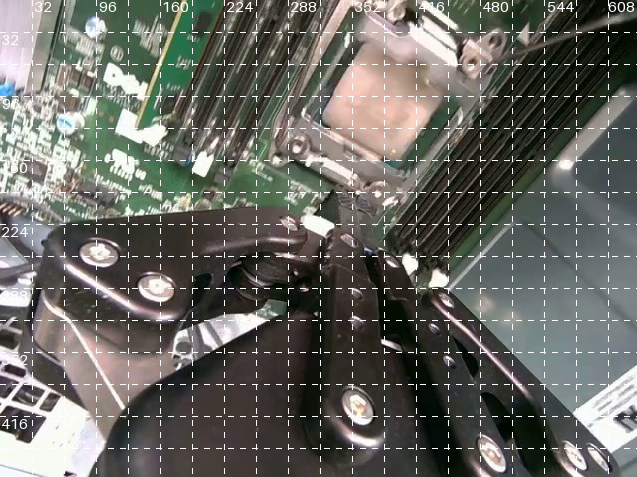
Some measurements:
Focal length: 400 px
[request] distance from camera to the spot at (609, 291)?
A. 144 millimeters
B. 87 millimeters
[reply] A
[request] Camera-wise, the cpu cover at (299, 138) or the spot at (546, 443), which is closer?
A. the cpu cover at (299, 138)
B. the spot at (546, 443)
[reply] B
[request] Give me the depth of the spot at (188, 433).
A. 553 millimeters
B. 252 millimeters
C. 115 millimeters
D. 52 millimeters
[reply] D
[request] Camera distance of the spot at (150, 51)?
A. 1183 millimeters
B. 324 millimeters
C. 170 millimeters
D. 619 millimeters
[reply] C
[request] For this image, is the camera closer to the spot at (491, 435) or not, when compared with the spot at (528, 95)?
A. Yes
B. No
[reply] A
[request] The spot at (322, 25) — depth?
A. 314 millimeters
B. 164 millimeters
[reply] B
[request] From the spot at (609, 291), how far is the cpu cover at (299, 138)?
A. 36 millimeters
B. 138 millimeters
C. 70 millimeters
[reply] B
